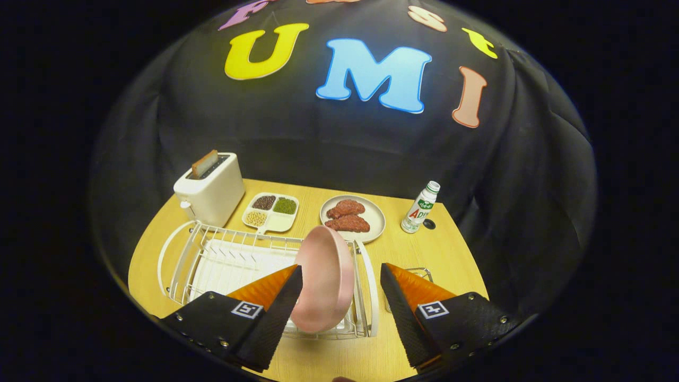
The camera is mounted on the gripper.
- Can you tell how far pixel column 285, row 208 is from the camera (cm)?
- Approximately 51.7 centimetres.
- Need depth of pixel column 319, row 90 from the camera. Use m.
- I'd estimate 0.448 metres.
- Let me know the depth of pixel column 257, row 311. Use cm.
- 6.1 centimetres.
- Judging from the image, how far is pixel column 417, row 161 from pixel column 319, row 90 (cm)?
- approx 45.1 centimetres
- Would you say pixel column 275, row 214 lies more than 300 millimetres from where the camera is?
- Yes.
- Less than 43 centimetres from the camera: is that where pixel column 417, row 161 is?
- No.
